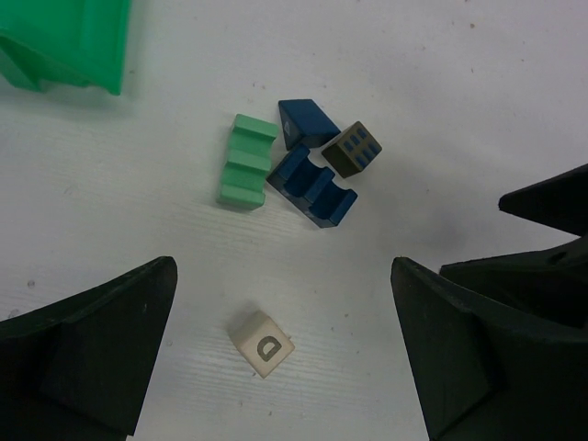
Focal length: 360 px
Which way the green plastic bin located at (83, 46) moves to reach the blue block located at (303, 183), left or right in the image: right.
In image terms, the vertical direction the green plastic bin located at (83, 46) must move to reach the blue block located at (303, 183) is down.
